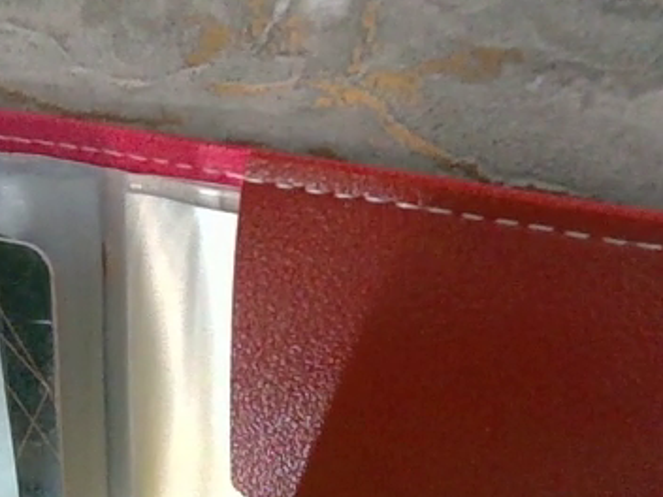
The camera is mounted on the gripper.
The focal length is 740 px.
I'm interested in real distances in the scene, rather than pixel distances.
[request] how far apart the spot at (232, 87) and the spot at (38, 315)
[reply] About 3.2 cm.
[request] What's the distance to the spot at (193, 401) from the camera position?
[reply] About 8.6 cm.
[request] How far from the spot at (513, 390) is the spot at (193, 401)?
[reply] About 3.7 cm.
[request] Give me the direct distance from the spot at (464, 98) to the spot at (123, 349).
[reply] About 4.8 cm.
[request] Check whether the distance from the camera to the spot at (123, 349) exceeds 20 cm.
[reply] No.
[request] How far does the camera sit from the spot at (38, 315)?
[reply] About 7.8 cm.
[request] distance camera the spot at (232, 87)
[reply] About 7.8 cm.
